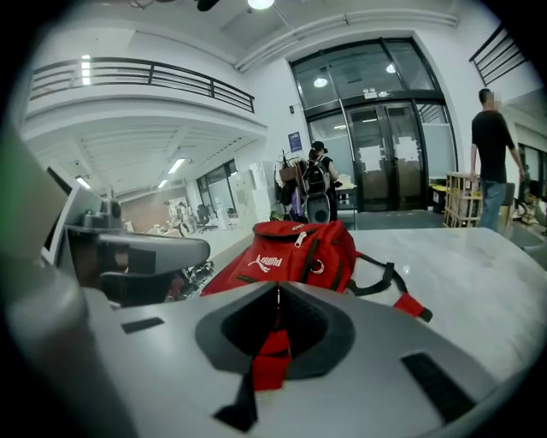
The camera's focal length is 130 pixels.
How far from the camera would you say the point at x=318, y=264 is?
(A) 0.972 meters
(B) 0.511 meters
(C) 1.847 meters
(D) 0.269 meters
(D) 0.269 meters
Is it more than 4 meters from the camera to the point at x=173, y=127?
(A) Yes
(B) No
(B) No
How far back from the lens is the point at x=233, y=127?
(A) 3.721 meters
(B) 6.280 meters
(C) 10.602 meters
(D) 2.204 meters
(D) 2.204 meters
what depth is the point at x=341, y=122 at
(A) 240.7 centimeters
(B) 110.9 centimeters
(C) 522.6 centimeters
(A) 240.7 centimeters
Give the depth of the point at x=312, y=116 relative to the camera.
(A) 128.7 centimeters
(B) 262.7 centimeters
(B) 262.7 centimeters
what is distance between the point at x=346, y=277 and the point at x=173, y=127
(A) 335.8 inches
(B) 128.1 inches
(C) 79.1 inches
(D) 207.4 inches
(B) 128.1 inches
